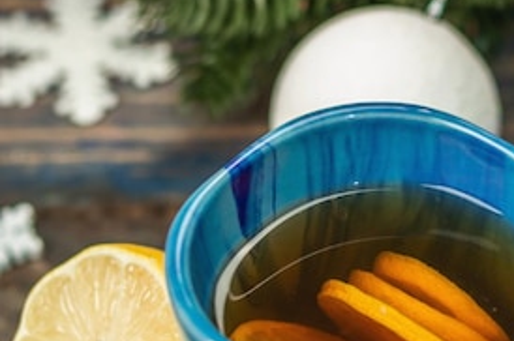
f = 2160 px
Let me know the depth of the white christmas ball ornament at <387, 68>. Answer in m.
Approx. 0.571 m
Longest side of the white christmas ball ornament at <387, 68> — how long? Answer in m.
Approx. 0.056 m
